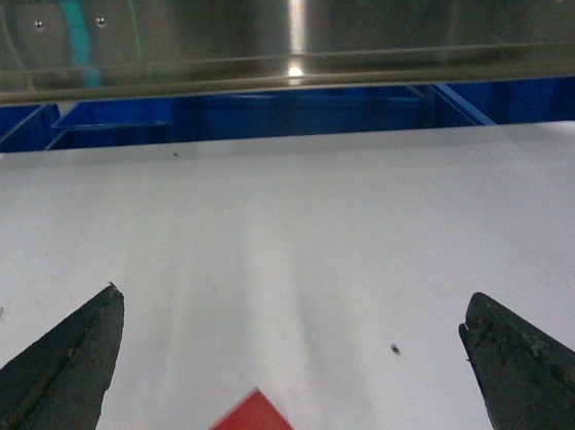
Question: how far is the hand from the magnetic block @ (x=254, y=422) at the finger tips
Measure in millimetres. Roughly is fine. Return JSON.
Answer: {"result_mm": 140}

